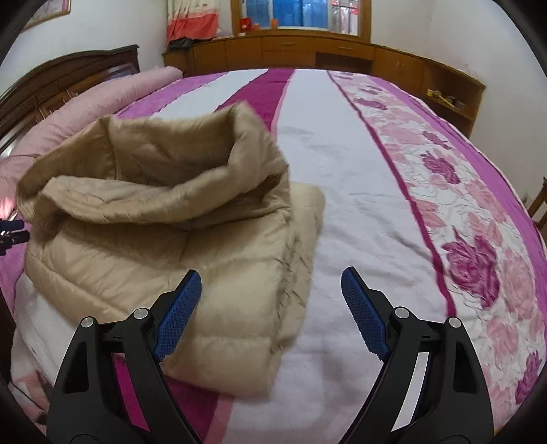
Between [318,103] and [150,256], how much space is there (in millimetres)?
562

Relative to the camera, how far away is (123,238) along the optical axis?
0.479ft

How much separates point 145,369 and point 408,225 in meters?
0.272

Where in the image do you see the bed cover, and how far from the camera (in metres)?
[359,164], 0.301 metres

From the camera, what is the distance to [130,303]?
0.366 feet

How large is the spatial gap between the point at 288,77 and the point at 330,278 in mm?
1022

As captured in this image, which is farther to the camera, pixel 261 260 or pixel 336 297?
pixel 336 297

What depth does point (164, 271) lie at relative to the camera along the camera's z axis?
137 mm

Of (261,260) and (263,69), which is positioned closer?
(261,260)

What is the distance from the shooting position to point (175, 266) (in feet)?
0.465

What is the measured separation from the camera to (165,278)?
0.436 feet

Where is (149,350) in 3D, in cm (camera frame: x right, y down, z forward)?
(-4.0, 4.4, 4.9)

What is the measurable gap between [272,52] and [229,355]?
2.224 metres

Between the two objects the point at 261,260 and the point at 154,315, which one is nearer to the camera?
the point at 154,315

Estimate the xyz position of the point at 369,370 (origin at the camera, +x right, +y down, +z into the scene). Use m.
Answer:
(0.082, 0.126, 0.122)

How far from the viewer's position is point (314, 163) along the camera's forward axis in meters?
0.311

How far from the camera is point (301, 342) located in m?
0.148

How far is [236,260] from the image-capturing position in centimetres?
13.6

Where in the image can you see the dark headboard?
(68, 79)
